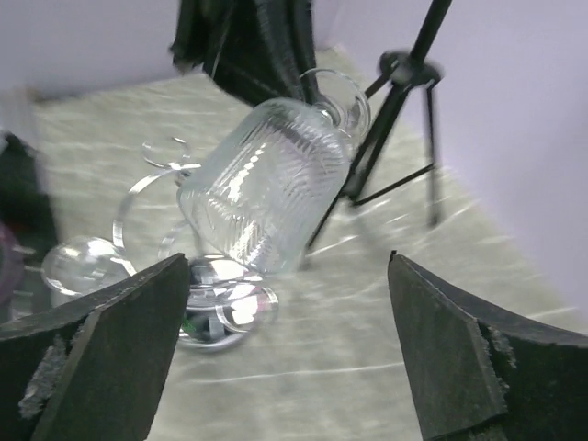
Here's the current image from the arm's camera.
the black metal tripod located at column 407, row 69 sideways distance from gripper: Right by 12.4 cm.
the black metal tripod located at column 407, row 69 depth estimate: 41.0 cm.
